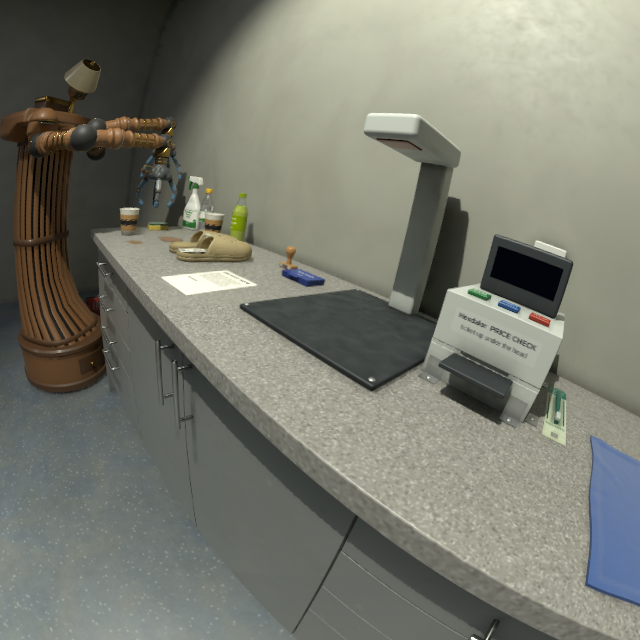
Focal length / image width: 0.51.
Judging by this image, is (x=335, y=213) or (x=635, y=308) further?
(x=335, y=213)

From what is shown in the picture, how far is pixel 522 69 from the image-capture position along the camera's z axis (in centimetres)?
54.1

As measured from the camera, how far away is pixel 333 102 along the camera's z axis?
3.158 ft

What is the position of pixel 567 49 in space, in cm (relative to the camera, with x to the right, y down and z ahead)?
(61.4, -67.1, 43.8)

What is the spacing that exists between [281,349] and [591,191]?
0.754m

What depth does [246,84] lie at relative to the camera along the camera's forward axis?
1.270 m

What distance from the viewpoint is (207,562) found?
87.0 centimetres

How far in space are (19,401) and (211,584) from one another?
4.711 ft

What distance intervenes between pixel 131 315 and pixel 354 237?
74.5 centimetres

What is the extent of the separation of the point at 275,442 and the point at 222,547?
25.60 inches

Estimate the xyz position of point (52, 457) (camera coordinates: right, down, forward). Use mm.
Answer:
(-1203, 618, 1030)

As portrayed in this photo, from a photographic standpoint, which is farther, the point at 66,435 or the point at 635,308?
the point at 66,435

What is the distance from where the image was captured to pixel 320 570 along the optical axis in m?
0.427

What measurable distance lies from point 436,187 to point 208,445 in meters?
0.756

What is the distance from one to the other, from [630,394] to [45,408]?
233.9 cm

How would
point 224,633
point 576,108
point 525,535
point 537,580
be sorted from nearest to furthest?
point 537,580, point 525,535, point 576,108, point 224,633

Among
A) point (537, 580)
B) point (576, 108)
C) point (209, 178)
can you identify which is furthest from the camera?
point (209, 178)

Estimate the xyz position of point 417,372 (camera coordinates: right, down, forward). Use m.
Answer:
(0.167, 0.090, 0.538)

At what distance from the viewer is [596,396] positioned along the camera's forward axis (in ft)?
1.823

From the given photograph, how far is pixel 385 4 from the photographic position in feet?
2.392

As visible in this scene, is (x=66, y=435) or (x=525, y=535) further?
(x=66, y=435)

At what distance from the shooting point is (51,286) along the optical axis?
137.4 cm

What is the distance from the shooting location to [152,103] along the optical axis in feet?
7.208
